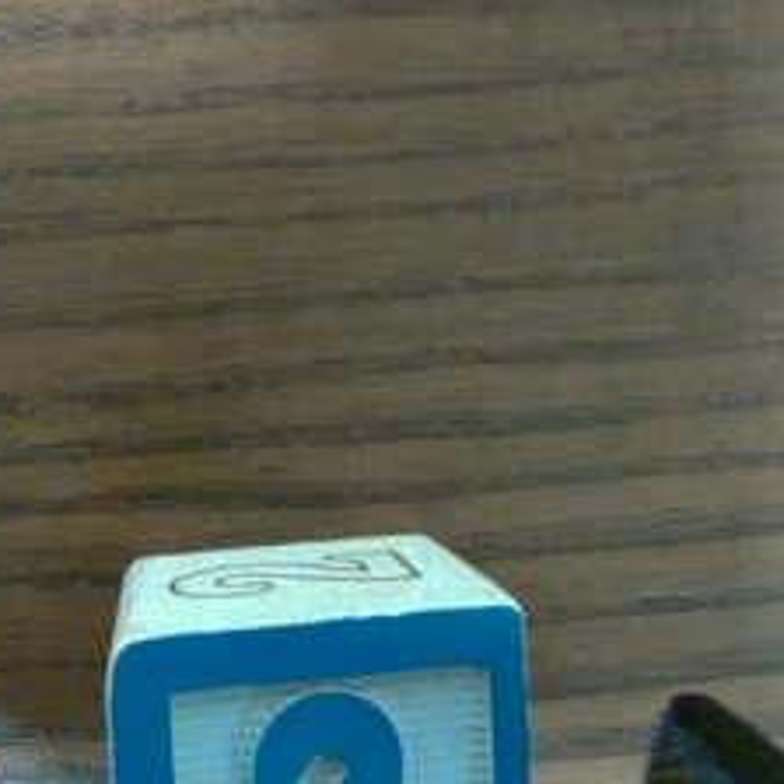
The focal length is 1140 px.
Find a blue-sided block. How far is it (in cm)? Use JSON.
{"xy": [323, 659], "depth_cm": 7.8}
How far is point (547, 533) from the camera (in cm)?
11.2
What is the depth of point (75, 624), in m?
0.11
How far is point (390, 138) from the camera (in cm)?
11.1
